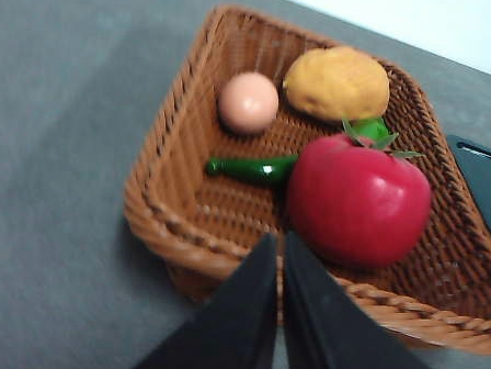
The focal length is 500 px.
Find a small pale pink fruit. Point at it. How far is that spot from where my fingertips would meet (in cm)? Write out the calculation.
Where the fingertips would meet: pixel (284, 247), depth ≈ 12.3 cm
Small pale pink fruit: pixel (248, 101), depth ≈ 34.1 cm
Forward = object depth − fingertip depth = 34.1 − 12.3 = 21.8 cm
Right of the fingertips ≈ -2.3 cm
Down from the fingertips ≈ -4.8 cm
Total distance = √(forward² + right² + down²) = √(21.8² + (-2.3)² + (-4.8)²) = 22.4 cm
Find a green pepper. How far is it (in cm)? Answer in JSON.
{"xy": [251, 168], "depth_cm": 31.1}
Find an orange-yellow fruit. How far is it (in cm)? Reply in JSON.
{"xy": [338, 84], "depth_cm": 38.4}
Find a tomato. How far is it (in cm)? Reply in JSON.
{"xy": [360, 199], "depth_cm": 24.9}
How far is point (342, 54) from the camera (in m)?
0.398
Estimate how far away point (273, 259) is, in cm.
10.6
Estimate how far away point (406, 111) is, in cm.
41.9
